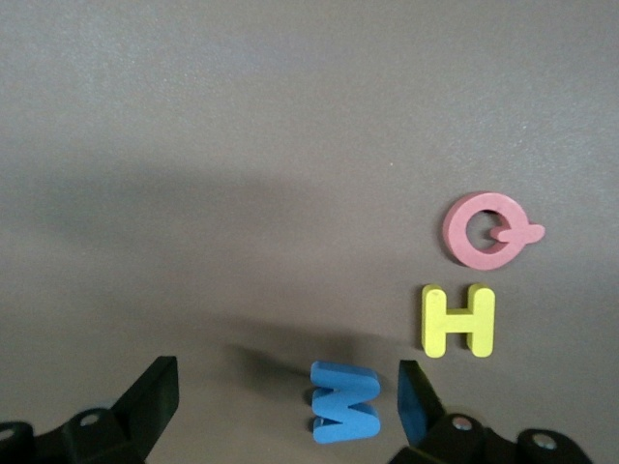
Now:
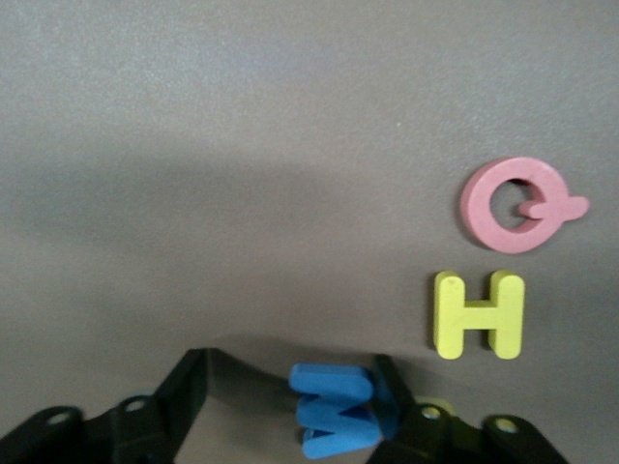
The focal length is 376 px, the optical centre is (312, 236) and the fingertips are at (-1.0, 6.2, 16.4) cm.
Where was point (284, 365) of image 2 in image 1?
[292, 355]
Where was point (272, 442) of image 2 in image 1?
[279, 421]
